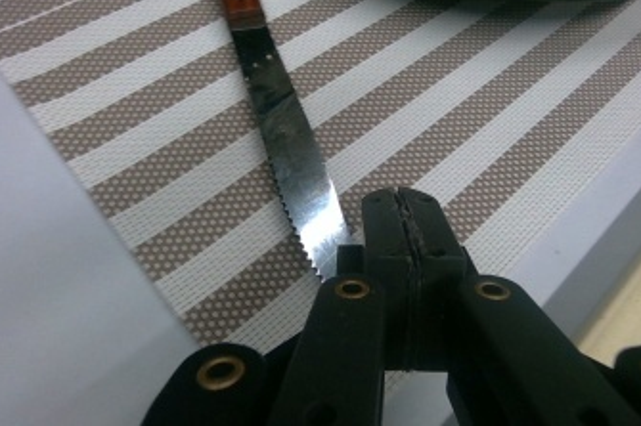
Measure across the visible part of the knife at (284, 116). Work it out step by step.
Actual size ≈ 1.5 cm
Edges: (258, 127), (303, 110)
Apparent size = sqrt((303 - 258)^2 + (127 - 110)^2) = 48 px
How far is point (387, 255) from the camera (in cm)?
7.7
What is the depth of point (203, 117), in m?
0.13
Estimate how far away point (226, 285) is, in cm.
10.9
